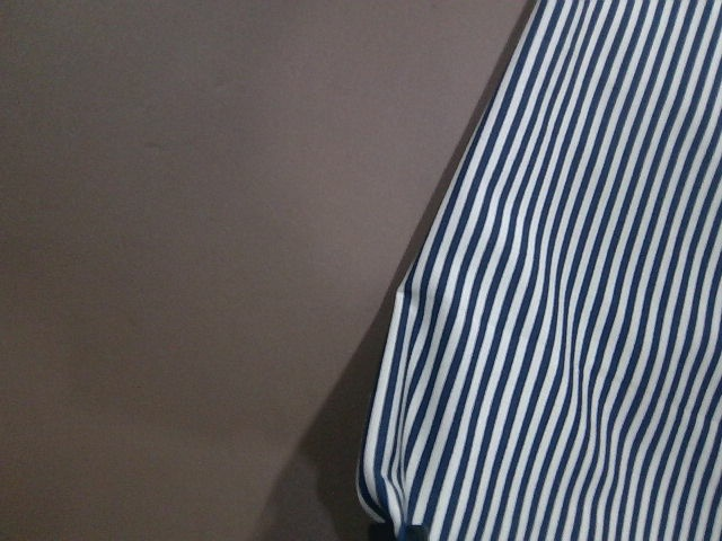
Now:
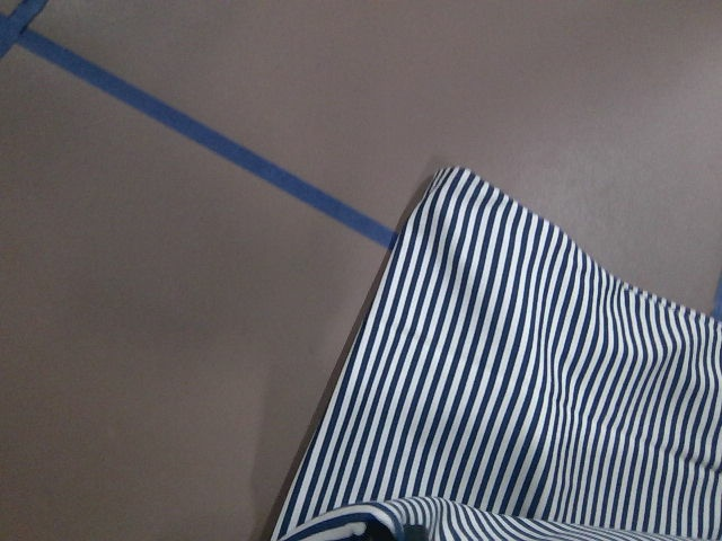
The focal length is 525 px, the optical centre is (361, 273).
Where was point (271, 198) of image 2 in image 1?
out of view
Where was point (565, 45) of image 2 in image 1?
out of view
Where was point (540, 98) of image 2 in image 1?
out of view
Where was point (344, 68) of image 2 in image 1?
out of view
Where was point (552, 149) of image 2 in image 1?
out of view
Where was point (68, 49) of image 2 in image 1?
out of view
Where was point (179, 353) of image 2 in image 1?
[285, 15]
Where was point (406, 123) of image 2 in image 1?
out of view
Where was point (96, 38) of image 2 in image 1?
out of view
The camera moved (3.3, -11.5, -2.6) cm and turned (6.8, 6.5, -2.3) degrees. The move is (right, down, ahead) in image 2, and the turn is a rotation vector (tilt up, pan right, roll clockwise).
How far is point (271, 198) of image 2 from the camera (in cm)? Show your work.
Match in image 1: out of view, so can't triangulate
Depth by eye ≈ 26.2 cm
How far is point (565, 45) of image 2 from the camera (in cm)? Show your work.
Match in image 1: out of view, so can't triangulate
Depth by eye ≈ 31.6 cm
